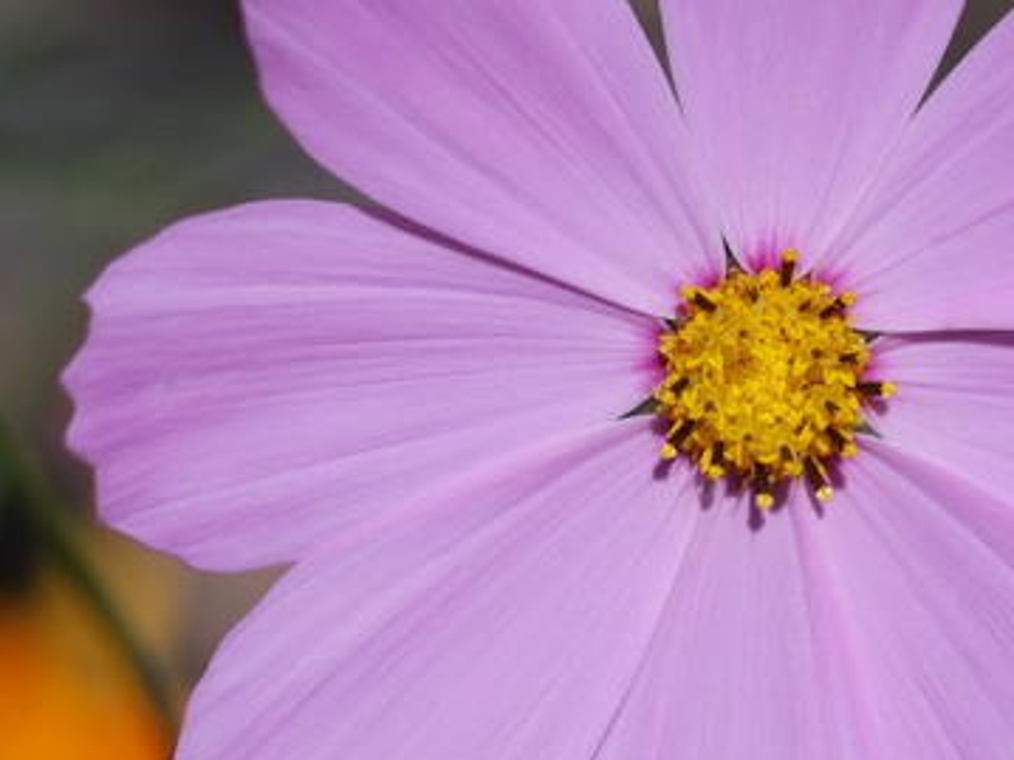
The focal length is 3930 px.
A gripper closing on the flower disc floret needs an opening of about 1.2 centimetres.
As the crow flies, the flower disc floret near (766, 380) to the green stem near (156, 690) is 3.7 centimetres.
The pink cosmos flower near (766, 411) is at a depth of 21.3 centimetres.
